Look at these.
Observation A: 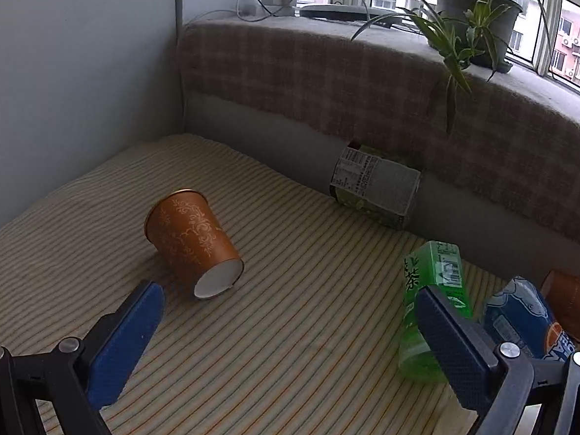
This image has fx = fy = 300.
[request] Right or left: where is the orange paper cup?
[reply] left
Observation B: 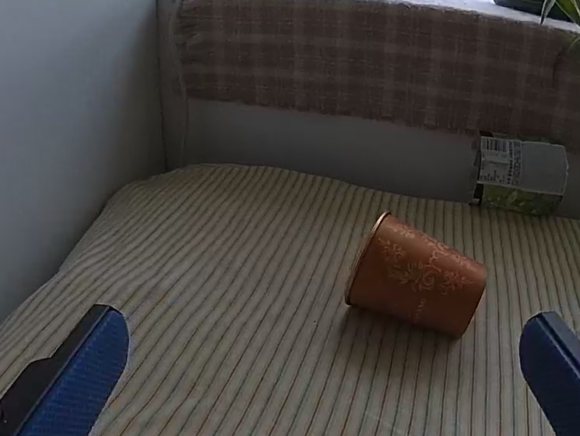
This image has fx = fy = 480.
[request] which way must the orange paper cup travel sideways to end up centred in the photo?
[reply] left
